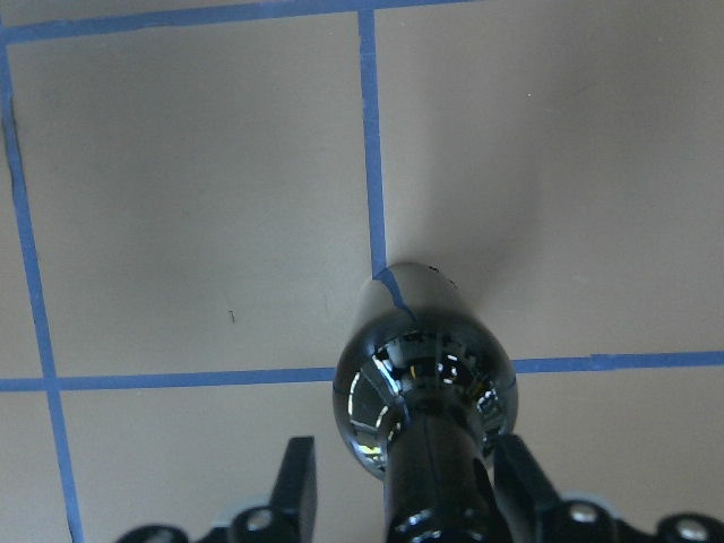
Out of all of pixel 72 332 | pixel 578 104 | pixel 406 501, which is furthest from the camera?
pixel 72 332

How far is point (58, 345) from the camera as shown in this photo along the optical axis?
1.227ft

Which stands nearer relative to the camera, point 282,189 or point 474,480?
point 474,480

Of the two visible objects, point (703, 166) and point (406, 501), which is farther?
point (703, 166)

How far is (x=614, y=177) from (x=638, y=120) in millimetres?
37

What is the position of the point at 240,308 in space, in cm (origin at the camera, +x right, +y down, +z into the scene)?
(-8.9, 2.8, 36.1)

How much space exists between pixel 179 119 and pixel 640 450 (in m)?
0.385

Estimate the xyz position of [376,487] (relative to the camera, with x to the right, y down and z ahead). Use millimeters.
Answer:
(5, 158, 377)

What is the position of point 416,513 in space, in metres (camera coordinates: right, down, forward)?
(0.011, 0.057, 0.122)

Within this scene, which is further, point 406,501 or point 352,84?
point 352,84

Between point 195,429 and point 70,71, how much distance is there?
25.8 centimetres

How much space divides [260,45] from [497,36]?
14.8 centimetres

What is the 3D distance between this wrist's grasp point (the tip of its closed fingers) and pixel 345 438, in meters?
0.048

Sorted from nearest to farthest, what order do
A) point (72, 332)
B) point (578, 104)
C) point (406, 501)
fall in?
point (406, 501)
point (578, 104)
point (72, 332)

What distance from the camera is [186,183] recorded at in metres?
0.349

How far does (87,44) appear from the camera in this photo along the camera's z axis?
13.29 inches

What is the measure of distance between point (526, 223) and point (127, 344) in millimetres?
288

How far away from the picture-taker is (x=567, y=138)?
0.329 meters

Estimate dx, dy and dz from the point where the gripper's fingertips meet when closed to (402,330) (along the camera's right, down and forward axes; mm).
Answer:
(2, -36, 42)

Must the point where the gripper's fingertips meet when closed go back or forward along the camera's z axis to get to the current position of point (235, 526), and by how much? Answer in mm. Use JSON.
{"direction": "back", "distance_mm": 52}

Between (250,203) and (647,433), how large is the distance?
313 mm

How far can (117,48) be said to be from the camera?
0.337 meters

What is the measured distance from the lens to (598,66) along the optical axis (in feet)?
1.053

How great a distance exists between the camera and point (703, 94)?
320mm

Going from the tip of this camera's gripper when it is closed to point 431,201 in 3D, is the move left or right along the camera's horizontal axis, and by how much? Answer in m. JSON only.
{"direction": "right", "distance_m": 0.030}

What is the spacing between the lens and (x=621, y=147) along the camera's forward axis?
328mm

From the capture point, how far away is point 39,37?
1.112 feet
